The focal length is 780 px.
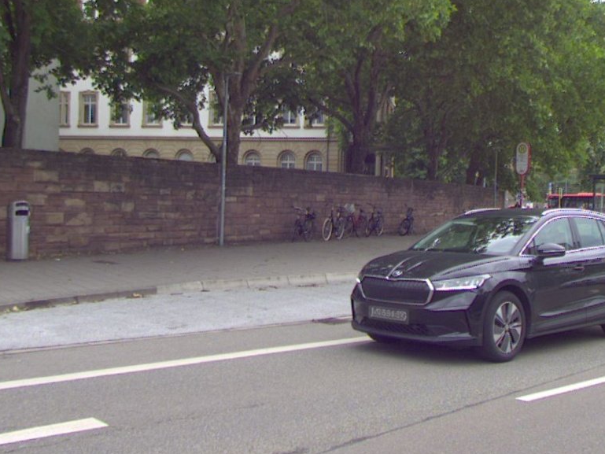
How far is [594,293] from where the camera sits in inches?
371

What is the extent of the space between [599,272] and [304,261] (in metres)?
8.73

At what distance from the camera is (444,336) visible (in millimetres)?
8097

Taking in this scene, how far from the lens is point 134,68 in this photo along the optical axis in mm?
20076

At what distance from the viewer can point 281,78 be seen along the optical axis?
2593 cm

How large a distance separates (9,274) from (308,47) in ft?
30.0

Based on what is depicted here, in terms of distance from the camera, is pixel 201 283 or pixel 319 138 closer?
pixel 201 283

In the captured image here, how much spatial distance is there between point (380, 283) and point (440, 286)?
840 millimetres

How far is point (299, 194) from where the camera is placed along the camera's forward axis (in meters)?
24.7

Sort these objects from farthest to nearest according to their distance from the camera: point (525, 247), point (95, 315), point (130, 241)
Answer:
point (130, 241) > point (95, 315) > point (525, 247)

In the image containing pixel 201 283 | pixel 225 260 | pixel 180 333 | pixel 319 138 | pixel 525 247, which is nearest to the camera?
pixel 525 247

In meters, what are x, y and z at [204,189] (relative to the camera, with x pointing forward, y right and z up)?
(20.91, -2.62, 0.97)

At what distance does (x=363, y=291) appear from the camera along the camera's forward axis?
9.13 meters

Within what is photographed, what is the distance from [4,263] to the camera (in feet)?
49.3

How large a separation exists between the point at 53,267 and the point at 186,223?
595cm

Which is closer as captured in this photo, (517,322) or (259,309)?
(517,322)

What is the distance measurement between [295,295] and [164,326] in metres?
3.77

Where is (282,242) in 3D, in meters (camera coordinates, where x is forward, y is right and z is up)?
(22.84, -0.59, -0.43)

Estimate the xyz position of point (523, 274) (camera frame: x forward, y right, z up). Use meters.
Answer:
(8.40, 2.35, -0.49)

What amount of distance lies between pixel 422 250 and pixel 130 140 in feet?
190

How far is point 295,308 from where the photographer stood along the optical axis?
12.3 meters

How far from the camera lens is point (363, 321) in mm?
8980

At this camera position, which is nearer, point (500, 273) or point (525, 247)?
point (500, 273)
